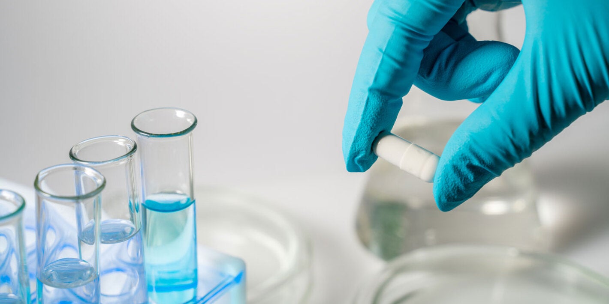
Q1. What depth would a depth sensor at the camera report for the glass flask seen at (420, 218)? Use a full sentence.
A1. The glass flask seen at (420, 218) appears at a camera distance of 0.436 meters.

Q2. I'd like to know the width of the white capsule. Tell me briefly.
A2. For the white capsule, the width is 0.008 meters.

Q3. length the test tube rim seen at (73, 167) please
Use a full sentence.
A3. Along its longest axis, the test tube rim seen at (73, 167) measures 0.019 meters.

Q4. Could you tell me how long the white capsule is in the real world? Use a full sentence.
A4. The actual length of the white capsule is close to 0.019 meters.

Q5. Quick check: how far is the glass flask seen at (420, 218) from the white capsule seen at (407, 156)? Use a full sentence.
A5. The direct distance between the glass flask seen at (420, 218) and the white capsule seen at (407, 156) works out to 0.144 meters.

